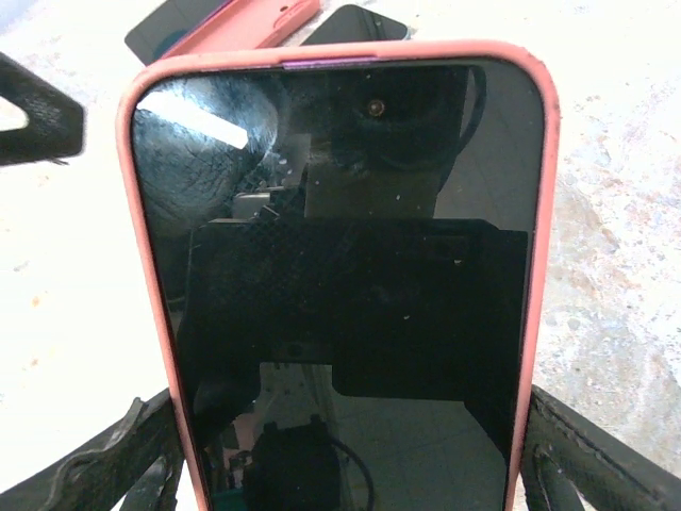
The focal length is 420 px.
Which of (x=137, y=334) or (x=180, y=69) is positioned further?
(x=137, y=334)

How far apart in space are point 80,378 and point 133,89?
0.25 metres

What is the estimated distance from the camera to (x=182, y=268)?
7.5 centimetres

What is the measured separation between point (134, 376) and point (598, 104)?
307 mm

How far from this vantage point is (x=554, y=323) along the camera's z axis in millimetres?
191

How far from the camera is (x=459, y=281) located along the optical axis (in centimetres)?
7.4

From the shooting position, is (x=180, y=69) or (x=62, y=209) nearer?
(x=180, y=69)

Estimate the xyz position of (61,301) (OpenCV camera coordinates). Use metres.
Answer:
(-0.194, 0.031, 0.282)

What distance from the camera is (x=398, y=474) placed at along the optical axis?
0.09 metres

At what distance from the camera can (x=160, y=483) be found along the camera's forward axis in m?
0.08

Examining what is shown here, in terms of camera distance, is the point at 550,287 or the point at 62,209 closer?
the point at 550,287

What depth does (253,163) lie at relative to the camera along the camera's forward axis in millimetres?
69

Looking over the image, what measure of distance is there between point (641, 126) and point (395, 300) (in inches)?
8.66

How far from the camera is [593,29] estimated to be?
253 mm

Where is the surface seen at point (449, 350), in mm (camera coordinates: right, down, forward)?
(20, 18, 78)

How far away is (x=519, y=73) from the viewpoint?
63mm

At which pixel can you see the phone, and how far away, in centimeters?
[341, 267], 7.4 centimeters

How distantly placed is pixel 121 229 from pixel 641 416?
31.8 centimetres
